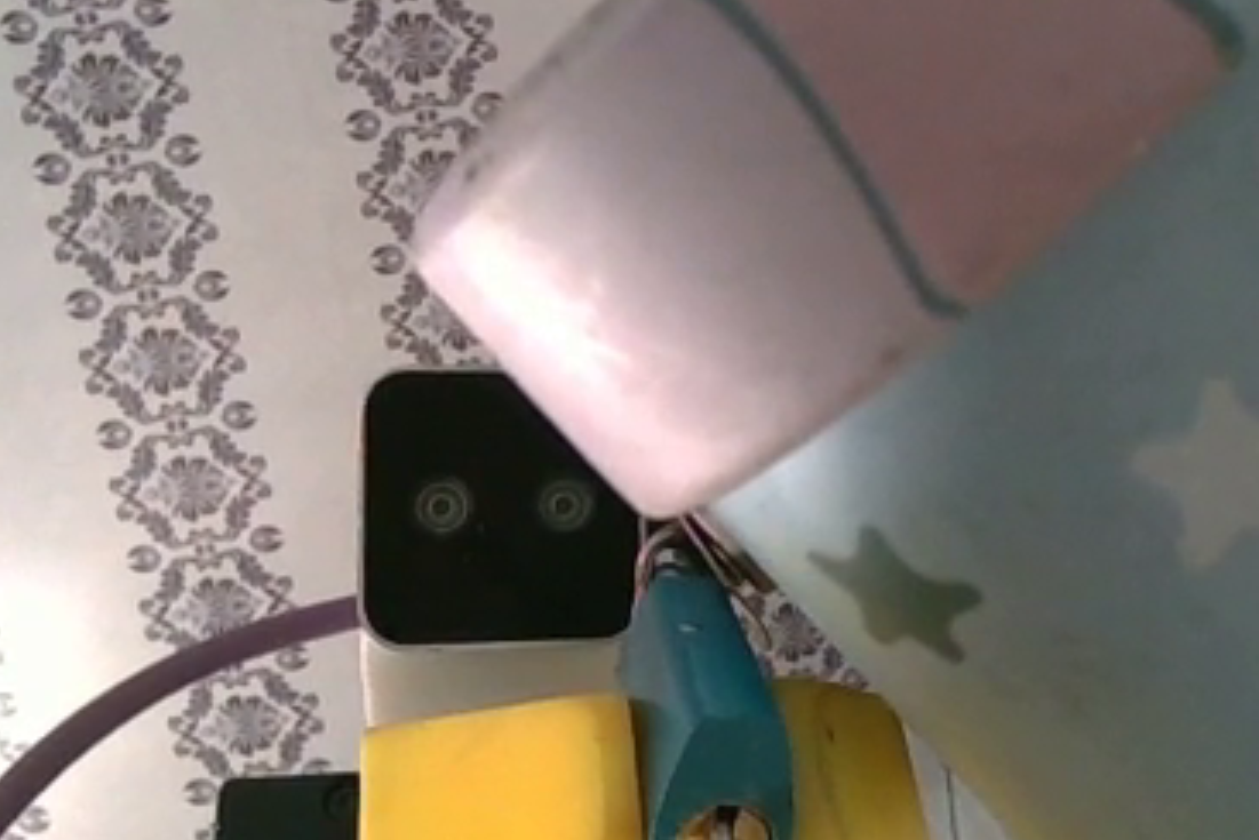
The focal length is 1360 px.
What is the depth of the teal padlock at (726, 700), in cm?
11.4
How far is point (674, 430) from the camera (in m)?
0.065
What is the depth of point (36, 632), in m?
0.622
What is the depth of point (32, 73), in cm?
57.2
